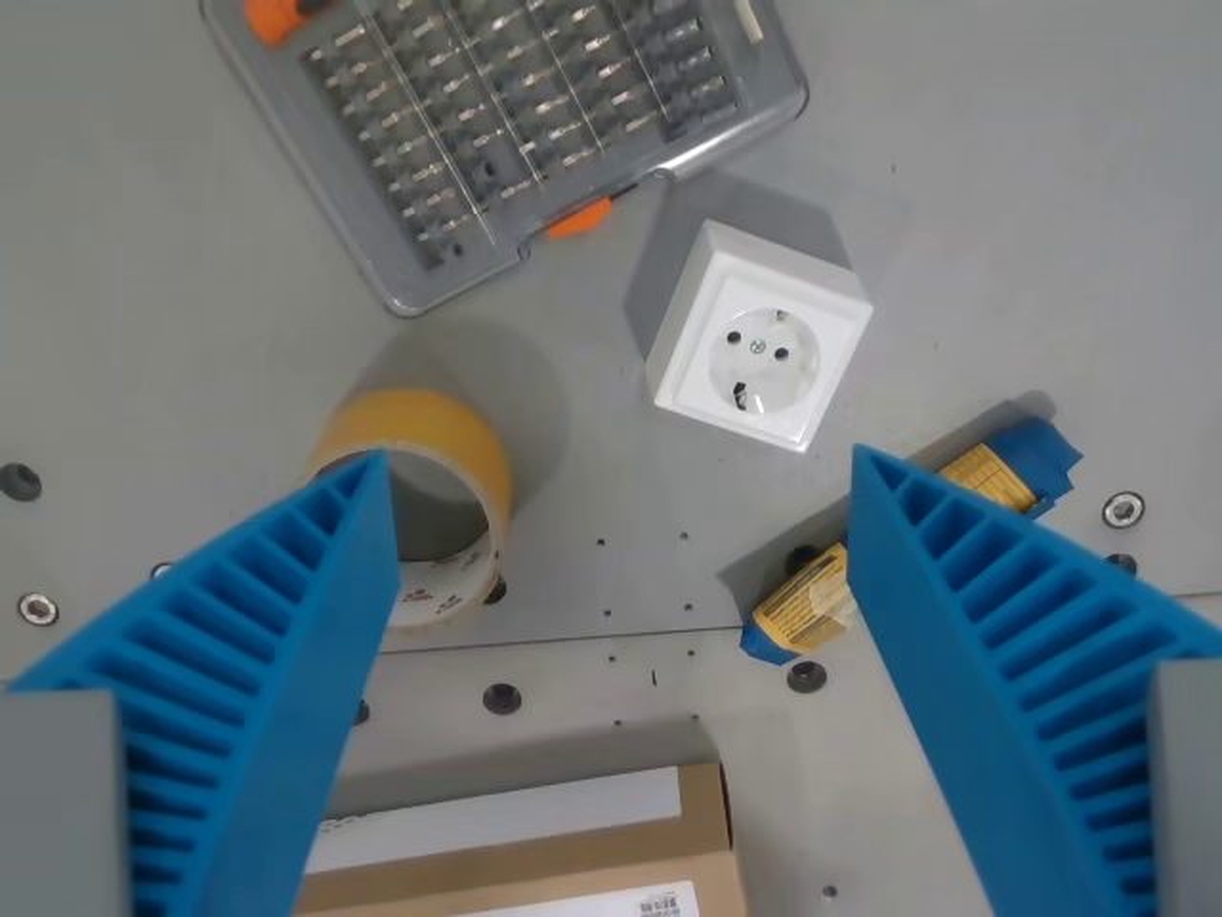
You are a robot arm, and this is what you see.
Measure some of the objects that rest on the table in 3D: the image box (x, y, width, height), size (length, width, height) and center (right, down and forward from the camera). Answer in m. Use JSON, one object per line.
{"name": "white power socket", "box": [645, 222, 228, 231], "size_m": [0.064, 0.062, 0.050], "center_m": [0.052, -0.049, 0.430]}
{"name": "yellow tape roll", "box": [309, 390, 203, 240], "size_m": [0.088, 0.064, 0.047], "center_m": [-0.072, 0.015, 0.460]}

